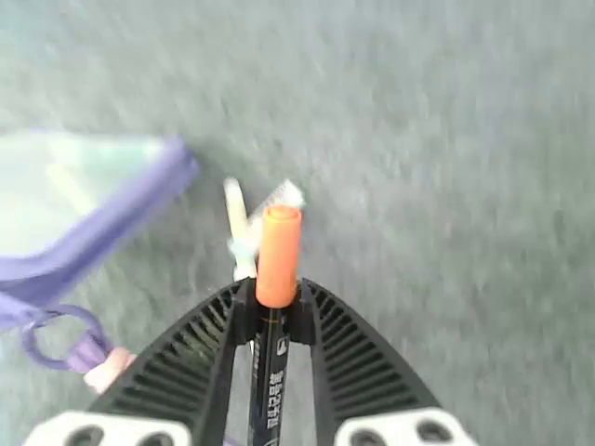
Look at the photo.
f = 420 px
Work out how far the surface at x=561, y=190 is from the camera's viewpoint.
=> 268 millimetres
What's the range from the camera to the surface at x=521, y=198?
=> 270 millimetres
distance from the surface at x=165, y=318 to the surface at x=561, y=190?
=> 273 millimetres
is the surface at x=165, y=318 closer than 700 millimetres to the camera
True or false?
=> True
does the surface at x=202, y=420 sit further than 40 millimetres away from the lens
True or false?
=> True
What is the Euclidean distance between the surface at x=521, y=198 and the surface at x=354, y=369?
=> 223 millimetres
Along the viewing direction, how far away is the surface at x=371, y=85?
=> 305 millimetres
